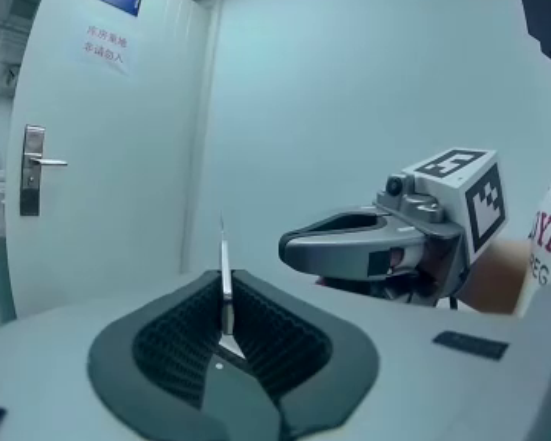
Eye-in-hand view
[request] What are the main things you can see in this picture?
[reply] A door, a wall, a white surface, two grippers and a thin pointed tool
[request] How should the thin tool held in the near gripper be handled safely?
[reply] Hold it by the handle, away from the pointed tip
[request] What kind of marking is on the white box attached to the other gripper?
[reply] Black and white square marker patterns
[request] What distance separates the white door at (x=110, y=152) from the camera?
[reply] 78.8 centimetres.
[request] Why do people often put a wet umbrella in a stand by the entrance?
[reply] To keep water from dripping on the floor
